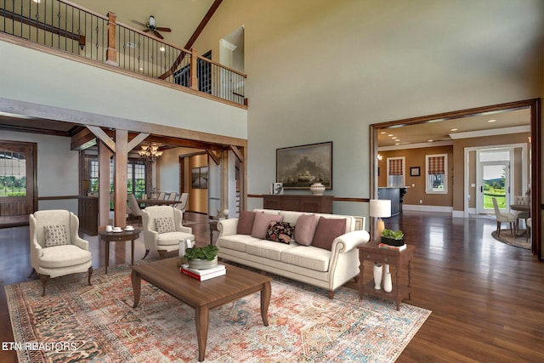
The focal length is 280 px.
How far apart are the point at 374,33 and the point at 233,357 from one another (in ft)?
19.4

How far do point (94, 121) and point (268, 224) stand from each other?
151 inches

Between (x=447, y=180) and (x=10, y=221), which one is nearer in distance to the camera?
(x=10, y=221)

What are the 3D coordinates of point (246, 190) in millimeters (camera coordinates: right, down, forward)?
(-758, 249, 8086)

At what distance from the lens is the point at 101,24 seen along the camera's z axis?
8148mm

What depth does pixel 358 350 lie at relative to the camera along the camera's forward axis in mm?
2057

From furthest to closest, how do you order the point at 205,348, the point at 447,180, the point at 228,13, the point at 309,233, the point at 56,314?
the point at 447,180 → the point at 228,13 → the point at 309,233 → the point at 56,314 → the point at 205,348

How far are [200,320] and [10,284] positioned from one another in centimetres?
307

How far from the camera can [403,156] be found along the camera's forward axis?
40.3 ft

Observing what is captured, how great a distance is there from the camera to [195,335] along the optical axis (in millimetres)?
2264

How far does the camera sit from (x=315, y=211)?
5848mm

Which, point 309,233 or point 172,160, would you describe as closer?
point 309,233

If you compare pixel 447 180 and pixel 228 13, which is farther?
pixel 447 180

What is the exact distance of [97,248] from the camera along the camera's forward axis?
5.32m

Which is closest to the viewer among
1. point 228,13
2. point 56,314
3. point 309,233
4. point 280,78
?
point 56,314

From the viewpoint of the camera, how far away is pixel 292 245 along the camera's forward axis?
3.69m

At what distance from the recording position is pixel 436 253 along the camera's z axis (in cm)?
478

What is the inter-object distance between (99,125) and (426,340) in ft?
19.3

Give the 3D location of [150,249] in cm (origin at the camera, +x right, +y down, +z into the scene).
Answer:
(-197, 110, 449)

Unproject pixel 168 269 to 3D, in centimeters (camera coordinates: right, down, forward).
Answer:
(-102, 87, 273)

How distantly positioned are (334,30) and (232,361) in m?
6.40

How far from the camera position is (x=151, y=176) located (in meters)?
11.8

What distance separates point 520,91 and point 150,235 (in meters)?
6.12
